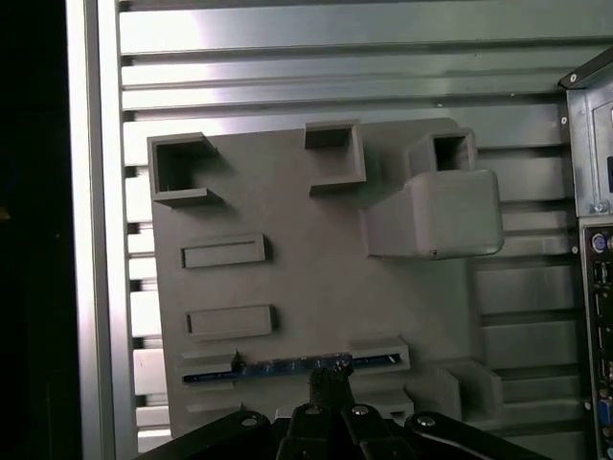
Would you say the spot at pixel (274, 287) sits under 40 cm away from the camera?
Yes

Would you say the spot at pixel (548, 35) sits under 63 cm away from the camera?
Yes

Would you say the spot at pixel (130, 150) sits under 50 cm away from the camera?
Yes

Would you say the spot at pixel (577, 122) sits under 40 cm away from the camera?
Yes

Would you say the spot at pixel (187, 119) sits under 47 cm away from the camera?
Yes

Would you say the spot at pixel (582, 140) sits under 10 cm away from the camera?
No

